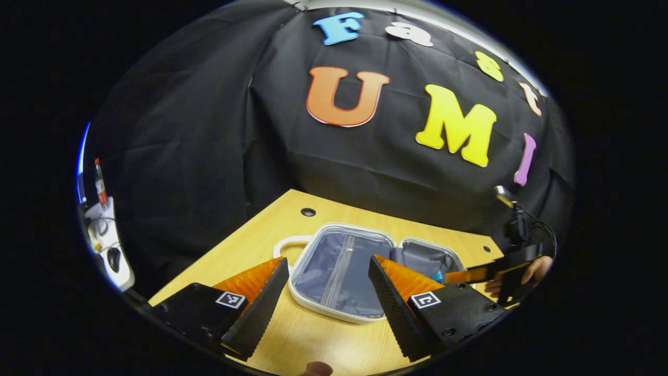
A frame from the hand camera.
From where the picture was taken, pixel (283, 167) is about 66.2 centimeters away.
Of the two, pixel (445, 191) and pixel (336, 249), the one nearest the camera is pixel (336, 249).
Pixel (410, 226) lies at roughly 58.1 centimeters from the camera.
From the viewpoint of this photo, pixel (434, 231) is 56.9 centimeters away.
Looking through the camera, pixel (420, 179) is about 56.0 centimeters away.
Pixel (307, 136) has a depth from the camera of 59.7 centimeters.
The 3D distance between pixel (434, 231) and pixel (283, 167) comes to 69.9 centimeters.
